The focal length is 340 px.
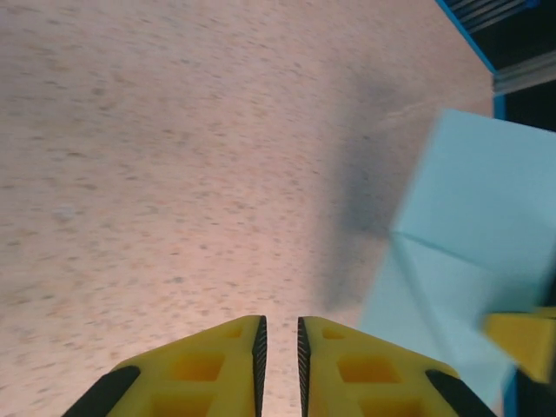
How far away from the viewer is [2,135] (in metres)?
0.16

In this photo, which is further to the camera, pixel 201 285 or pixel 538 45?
pixel 538 45

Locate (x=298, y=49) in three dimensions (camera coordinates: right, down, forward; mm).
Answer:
(18, -142, 300)

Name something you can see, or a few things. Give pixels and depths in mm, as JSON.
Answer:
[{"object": "creased paper", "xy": [468, 252], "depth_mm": 222}]

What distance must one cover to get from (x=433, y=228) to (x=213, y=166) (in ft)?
0.51

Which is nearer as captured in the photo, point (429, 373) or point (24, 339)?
point (429, 373)

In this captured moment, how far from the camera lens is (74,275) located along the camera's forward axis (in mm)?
173

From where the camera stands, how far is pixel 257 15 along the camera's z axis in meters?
0.27

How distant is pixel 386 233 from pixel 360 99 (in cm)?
14.5

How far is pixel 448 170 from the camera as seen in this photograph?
0.23m

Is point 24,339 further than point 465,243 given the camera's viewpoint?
No

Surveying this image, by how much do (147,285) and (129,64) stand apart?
0.433ft

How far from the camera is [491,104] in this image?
63.8cm

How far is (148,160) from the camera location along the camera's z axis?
0.669 feet

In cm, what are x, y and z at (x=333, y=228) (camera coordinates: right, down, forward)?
(5.0, 1.9, 30.7)

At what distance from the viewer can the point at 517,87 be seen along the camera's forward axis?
0.68 metres

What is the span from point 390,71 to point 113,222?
1.165 feet

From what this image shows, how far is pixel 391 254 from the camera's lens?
242mm
